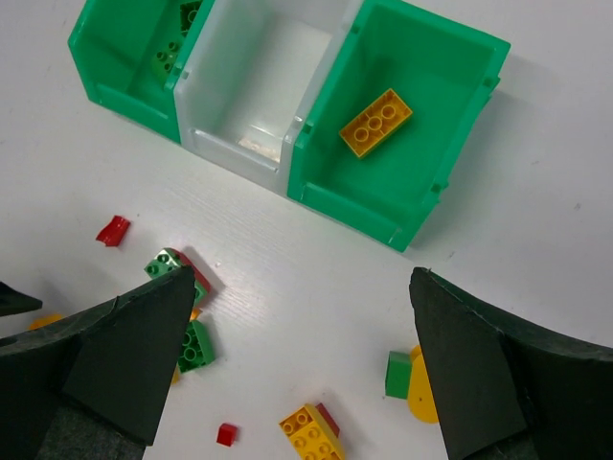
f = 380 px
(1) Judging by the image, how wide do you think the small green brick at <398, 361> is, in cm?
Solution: It's about 2.1cm across.
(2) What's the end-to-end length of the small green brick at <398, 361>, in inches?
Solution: Estimated 1.6in.
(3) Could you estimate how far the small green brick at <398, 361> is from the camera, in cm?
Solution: 33.3cm from the camera.
